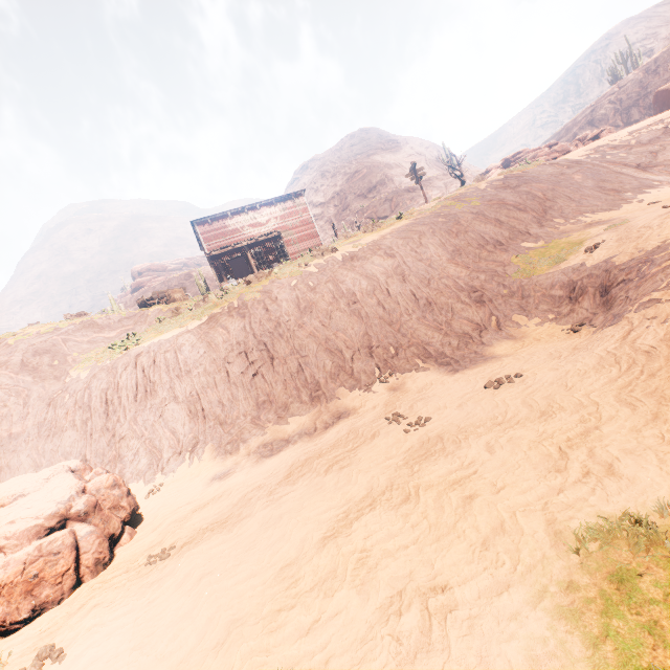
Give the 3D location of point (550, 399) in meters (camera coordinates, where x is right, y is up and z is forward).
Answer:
(3.74, -1.12, 5.82)

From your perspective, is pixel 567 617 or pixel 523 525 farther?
pixel 523 525

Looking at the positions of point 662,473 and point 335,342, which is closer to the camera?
point 662,473

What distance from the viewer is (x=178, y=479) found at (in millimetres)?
9773

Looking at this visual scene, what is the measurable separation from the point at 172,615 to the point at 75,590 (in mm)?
3052

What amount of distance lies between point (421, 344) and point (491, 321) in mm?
2503

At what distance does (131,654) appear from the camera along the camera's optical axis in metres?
3.90

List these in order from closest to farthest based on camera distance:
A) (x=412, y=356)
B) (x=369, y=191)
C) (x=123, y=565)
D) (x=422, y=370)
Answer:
(x=123, y=565) < (x=422, y=370) < (x=412, y=356) < (x=369, y=191)

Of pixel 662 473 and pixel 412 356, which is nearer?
pixel 662 473

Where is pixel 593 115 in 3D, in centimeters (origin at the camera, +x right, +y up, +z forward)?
(4157, 3533, 5397)

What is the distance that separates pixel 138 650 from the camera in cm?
392

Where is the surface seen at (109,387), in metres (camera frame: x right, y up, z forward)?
(-8.58, -2.01, 12.73)

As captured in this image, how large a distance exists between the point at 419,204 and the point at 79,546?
142 feet

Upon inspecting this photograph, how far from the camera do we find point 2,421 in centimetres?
1315

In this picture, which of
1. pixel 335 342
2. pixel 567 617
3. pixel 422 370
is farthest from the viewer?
pixel 335 342

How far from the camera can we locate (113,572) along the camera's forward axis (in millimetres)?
6066

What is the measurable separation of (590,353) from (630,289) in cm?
247

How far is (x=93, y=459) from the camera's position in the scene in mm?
11484

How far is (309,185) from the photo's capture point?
218 feet

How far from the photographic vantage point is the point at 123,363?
13.2 metres

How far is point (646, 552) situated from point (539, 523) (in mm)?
839

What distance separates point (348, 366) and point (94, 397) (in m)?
9.77

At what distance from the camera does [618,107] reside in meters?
49.6
